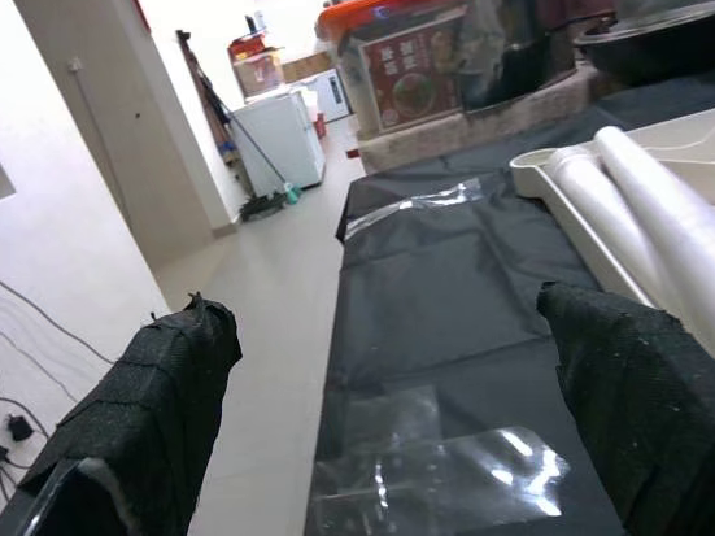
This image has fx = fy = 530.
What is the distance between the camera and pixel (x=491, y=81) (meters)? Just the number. 1.071
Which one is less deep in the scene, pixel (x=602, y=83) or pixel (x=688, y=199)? pixel (x=688, y=199)
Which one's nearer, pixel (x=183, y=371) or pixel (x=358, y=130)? pixel (x=183, y=371)
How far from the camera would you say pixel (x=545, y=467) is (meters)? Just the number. 0.245
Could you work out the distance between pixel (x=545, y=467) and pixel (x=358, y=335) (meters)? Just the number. 0.184
